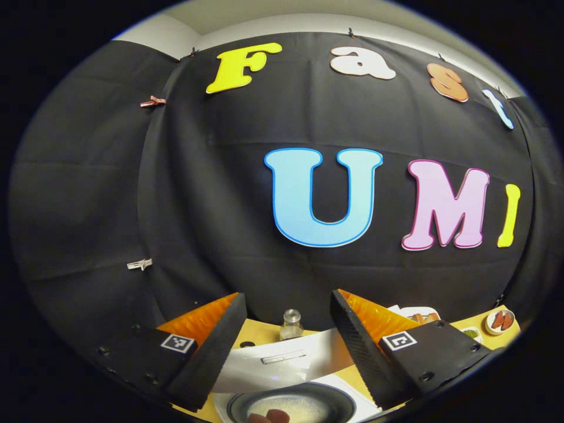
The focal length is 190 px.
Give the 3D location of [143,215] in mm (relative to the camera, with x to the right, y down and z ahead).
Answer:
(-524, 17, 570)

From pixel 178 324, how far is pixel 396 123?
0.652 m

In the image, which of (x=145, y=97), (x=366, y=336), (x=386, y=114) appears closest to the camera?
(x=366, y=336)

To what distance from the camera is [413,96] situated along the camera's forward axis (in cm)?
39.3

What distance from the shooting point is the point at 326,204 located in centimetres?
49.7

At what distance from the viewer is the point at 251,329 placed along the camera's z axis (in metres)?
0.533

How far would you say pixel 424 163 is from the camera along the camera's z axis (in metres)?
0.416

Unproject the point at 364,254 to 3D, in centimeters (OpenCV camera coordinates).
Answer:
(23.4, 13.6, 48.4)

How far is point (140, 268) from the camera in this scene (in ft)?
1.775

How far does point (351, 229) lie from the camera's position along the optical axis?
1.598 feet

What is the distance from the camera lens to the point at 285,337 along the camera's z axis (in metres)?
0.378

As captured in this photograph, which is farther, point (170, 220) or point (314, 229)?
point (170, 220)

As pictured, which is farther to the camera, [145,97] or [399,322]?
[145,97]

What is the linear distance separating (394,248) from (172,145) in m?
0.830

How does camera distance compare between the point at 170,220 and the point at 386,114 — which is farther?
the point at 170,220

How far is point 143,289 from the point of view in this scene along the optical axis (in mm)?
537

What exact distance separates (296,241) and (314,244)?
0.051 metres

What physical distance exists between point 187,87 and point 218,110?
25.4cm

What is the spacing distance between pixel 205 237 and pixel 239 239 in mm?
122

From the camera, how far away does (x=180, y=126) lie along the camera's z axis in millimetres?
549

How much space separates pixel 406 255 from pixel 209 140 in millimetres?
737

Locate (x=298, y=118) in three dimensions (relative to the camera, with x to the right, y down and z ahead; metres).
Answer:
(0.047, -0.306, 0.486)

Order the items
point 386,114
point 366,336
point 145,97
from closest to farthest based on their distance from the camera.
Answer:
point 366,336 < point 386,114 < point 145,97
